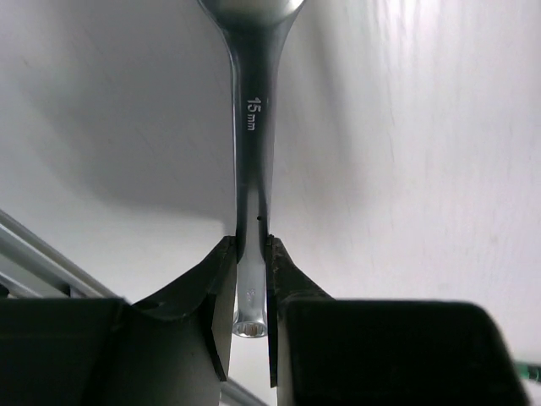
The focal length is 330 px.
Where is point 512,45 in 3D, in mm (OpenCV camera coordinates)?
(79, -51, 105)

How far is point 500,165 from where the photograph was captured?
140mm

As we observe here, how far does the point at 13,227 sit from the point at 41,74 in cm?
9.5

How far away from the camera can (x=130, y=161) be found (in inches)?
5.38

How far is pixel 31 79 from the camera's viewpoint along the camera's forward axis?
11.1 cm

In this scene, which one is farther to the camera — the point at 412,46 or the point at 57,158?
the point at 57,158

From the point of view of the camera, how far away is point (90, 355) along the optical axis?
0.108ft

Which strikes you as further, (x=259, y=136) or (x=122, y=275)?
(x=122, y=275)

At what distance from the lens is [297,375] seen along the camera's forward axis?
3.2cm

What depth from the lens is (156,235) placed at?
17.3 cm

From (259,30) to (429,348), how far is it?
0.279 ft

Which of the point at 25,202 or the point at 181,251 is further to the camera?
the point at 181,251

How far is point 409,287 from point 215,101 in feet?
0.568

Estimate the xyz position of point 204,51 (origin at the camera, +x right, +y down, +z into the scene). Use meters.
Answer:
(-0.019, -0.049, 0.105)

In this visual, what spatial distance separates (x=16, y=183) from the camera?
0.145 m

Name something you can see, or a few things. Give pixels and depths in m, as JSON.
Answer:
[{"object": "silver wrench", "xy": [254, 127], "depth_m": 0.107}]

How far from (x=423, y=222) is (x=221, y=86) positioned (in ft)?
0.394

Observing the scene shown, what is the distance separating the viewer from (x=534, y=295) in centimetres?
22.5
